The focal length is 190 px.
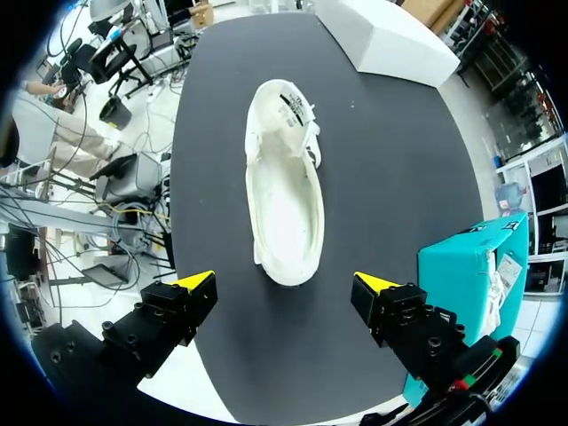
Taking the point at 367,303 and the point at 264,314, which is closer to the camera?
the point at 367,303

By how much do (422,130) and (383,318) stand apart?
42.3 cm

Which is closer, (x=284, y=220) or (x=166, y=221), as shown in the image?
(x=284, y=220)

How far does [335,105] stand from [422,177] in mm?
219

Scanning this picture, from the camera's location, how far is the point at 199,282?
90mm

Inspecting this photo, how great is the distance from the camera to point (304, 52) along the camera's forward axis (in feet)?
1.10

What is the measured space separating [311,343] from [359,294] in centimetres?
22.7

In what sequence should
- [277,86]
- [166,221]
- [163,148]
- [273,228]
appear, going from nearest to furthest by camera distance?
[277,86]
[273,228]
[166,221]
[163,148]

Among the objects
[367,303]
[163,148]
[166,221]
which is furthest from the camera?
[163,148]

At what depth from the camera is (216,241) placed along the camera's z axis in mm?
269

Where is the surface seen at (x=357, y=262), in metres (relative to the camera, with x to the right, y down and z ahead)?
(0.110, 0.081, 0.266)

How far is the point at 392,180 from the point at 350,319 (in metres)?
0.24

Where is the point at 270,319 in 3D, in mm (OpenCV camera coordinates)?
(-23, 168, 251)

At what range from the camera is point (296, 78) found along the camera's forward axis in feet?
1.05

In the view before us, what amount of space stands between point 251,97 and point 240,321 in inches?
15.53

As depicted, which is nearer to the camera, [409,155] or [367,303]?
[367,303]

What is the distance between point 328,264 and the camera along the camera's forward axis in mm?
265

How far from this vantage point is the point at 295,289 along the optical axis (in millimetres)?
259

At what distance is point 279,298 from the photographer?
0.842 ft

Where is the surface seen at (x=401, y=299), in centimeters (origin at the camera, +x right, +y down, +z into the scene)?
(5.0, 3.9, 6.3)

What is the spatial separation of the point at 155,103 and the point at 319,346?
6.227 ft

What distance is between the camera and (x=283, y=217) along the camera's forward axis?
24.6 cm

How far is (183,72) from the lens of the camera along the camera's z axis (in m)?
1.19
